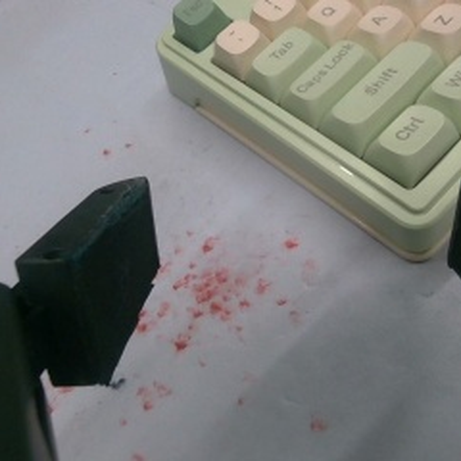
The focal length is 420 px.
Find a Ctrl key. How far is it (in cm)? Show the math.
Location: (413, 143)
Endpoints: (386, 173), (440, 114)
Size in pixels = √((440 − 386)² + (173 − 114)²) = 80 px
Physical size ≈ 2.2 cm
Depth = focal length × physical size / size in pixels = 420 × 2.2 / 80 = 11.6 cm
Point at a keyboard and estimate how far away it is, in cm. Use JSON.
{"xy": [394, 97], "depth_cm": 12.4}
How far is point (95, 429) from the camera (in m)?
0.135
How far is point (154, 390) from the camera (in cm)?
13.5
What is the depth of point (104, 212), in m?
0.086
